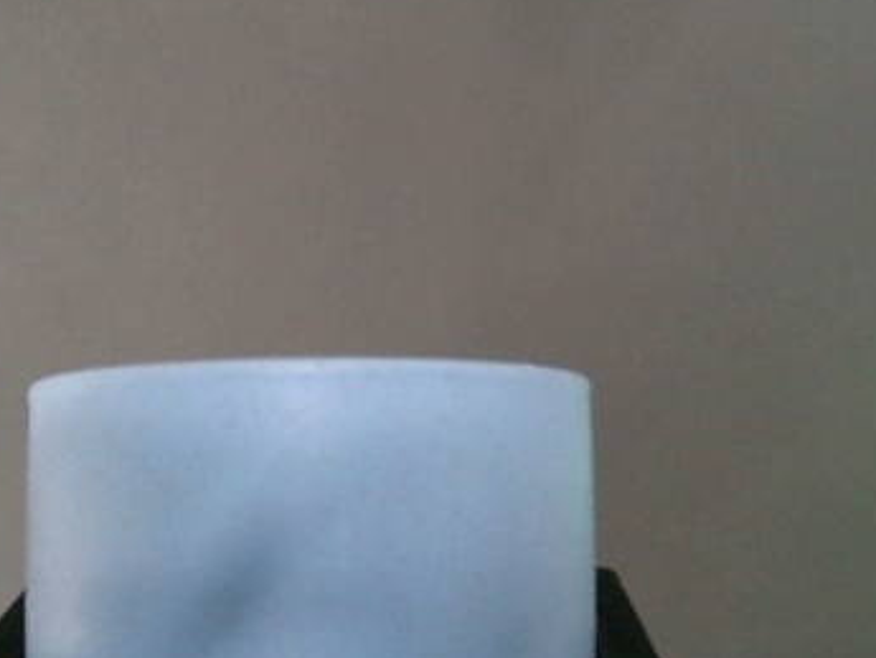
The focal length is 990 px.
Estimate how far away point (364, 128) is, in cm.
51.4
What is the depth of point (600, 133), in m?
0.513
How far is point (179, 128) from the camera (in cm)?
51.7
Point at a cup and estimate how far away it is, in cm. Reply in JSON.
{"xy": [311, 623], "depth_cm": 10.4}
